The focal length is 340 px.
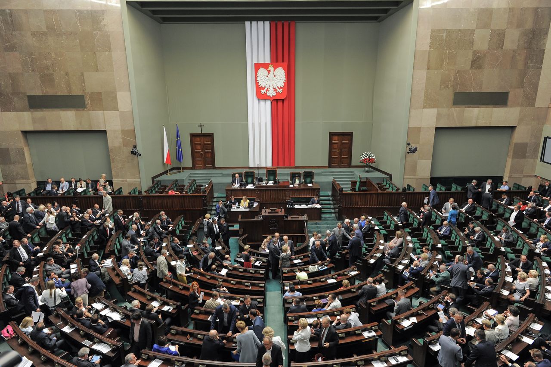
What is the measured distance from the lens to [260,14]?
1714 centimetres

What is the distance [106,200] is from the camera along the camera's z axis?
513 inches

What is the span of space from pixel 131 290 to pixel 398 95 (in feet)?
45.0

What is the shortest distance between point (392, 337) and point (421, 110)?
11.6 m

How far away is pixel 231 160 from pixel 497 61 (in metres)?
13.7

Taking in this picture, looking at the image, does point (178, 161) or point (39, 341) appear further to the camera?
point (178, 161)

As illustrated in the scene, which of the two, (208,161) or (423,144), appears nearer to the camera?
(423,144)

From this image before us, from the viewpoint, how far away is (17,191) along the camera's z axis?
14781 mm

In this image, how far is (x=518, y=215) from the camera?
11.2 meters

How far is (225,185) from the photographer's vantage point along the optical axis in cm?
1688

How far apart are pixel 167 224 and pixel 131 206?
2705mm

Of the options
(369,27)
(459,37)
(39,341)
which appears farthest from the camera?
(369,27)

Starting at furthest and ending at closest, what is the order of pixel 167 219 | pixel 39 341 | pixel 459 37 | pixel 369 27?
1. pixel 369 27
2. pixel 459 37
3. pixel 167 219
4. pixel 39 341

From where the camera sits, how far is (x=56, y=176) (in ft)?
55.7

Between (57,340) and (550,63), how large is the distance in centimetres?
1994

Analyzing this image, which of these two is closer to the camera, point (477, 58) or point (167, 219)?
point (167, 219)

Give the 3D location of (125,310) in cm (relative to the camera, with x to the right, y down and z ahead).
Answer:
(-313, 265, 713)

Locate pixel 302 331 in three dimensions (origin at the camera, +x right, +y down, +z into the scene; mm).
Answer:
(463, 2513, 5773)

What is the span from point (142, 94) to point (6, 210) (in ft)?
23.6

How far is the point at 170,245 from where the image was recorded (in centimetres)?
1014

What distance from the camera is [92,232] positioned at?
1077 cm

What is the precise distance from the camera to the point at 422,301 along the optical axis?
25.5ft

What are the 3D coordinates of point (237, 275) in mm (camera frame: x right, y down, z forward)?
(-973, 2375, 8805)
